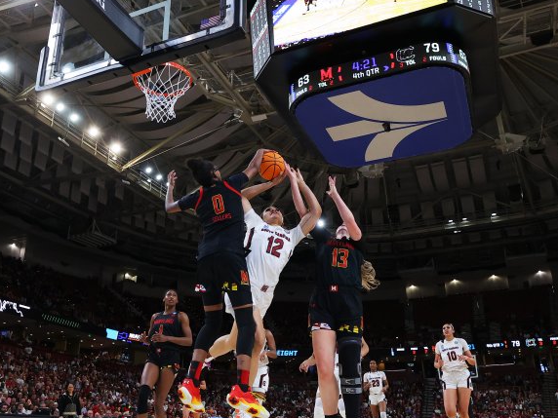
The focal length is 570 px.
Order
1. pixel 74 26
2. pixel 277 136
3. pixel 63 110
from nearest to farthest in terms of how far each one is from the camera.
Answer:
pixel 74 26 → pixel 63 110 → pixel 277 136

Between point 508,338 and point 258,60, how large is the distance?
3254cm

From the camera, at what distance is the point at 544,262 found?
4049cm

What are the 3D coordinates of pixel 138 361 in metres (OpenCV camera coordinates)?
(-9.50, 10.26, 38.98)

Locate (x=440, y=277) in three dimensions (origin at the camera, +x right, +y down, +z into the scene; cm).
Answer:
(1232, 521, 4379)

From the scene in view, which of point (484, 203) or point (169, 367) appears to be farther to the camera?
point (484, 203)

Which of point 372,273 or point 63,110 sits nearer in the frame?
point 372,273

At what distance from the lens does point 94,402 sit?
24.7m

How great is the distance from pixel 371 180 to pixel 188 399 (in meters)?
29.5

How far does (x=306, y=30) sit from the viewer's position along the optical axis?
8.08 m

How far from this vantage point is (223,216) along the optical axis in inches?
195

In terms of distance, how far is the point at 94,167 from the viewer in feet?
85.4

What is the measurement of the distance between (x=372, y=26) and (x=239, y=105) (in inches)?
545

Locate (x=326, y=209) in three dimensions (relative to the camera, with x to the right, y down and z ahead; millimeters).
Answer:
(2725, -5, 33039)

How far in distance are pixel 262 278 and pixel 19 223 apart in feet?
103

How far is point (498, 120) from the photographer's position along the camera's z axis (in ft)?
73.0

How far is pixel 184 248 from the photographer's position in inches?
1504

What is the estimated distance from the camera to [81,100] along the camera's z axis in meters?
22.6

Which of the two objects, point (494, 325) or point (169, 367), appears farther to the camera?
point (494, 325)

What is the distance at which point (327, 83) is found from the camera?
8.24m

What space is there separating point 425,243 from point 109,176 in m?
24.2

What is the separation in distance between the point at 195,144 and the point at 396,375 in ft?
77.4

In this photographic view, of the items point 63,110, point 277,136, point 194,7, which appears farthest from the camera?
point 277,136
